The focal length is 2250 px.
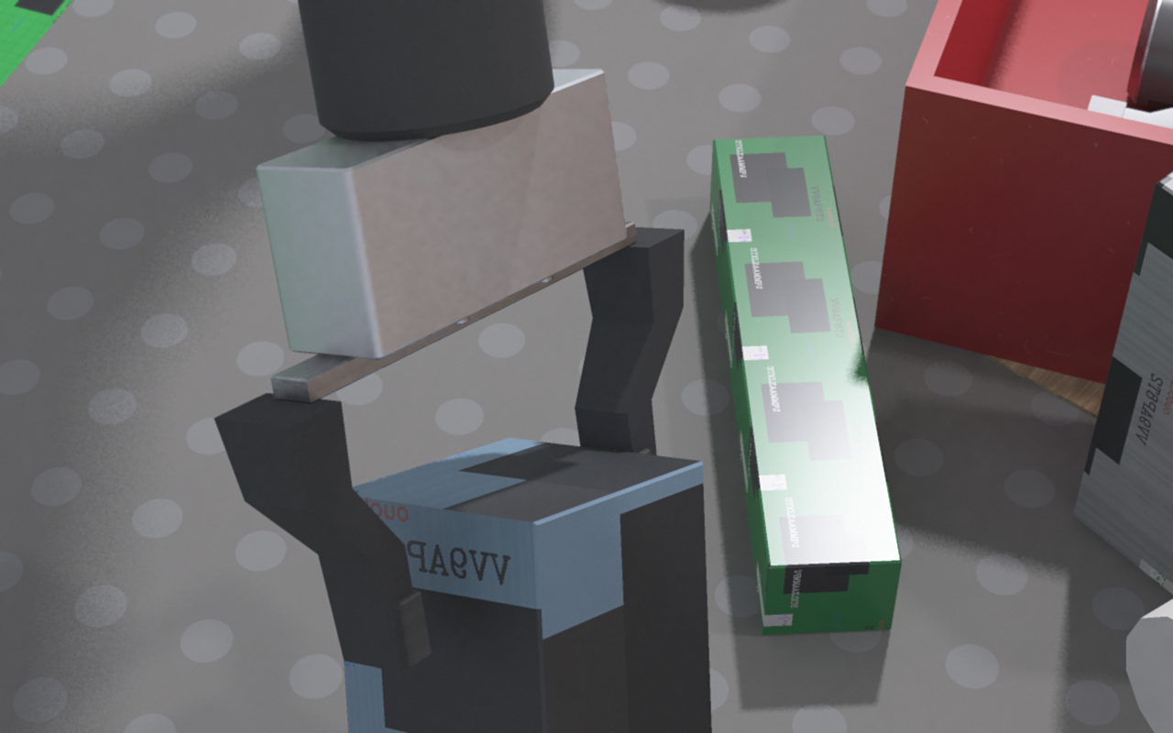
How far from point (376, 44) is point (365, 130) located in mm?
21

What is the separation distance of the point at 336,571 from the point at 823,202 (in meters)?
0.355

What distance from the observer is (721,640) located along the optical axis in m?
0.758

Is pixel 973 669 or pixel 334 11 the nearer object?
pixel 334 11

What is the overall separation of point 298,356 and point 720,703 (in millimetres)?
217

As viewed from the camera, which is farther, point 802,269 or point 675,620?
point 802,269

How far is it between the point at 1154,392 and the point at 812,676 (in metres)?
0.145

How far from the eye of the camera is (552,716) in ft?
1.810

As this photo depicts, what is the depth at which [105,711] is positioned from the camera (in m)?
0.740

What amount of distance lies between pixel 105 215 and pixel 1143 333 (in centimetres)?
41.4

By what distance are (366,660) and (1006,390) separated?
35.8 centimetres

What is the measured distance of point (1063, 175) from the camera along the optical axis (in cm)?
76.6

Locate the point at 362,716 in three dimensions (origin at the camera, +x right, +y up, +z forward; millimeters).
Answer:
(-58, -91, 587)

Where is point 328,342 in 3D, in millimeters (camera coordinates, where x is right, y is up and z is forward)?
(-60, 6, 527)

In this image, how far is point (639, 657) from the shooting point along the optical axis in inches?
22.83

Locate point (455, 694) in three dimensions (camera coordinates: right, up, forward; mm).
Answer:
(-33, -82, 566)

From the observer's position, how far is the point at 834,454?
0.761 metres

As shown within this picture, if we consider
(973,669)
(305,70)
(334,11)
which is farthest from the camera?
(305,70)

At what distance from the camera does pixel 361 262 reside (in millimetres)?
513

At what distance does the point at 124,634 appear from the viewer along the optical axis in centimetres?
76.1

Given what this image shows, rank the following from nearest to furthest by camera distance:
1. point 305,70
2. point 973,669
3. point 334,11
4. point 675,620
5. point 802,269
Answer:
point 334,11 < point 675,620 < point 973,669 < point 802,269 < point 305,70

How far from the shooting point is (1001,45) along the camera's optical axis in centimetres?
95.5
